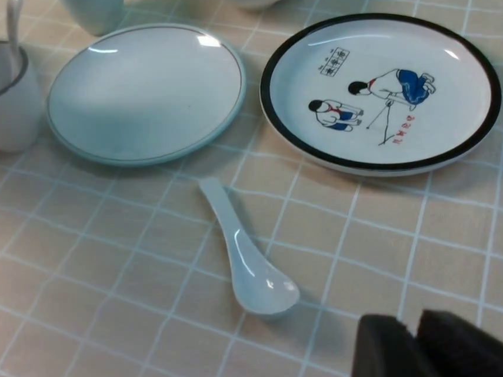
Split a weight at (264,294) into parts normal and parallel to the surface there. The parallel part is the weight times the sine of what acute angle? 4°.
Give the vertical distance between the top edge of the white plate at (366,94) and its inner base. 1.9 centimetres.
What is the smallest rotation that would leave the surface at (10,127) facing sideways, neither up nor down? 15°.
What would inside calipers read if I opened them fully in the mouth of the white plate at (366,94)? 18.3 centimetres.
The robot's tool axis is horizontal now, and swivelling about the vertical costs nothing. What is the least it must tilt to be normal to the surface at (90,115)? 80°.
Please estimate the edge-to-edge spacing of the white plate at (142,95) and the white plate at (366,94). 1.6 centimetres.
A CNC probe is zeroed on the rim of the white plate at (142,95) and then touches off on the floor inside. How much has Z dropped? 1.5 centimetres.
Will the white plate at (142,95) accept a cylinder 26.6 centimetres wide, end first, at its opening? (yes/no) No.
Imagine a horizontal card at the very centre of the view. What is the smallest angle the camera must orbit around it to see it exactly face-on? 38°.
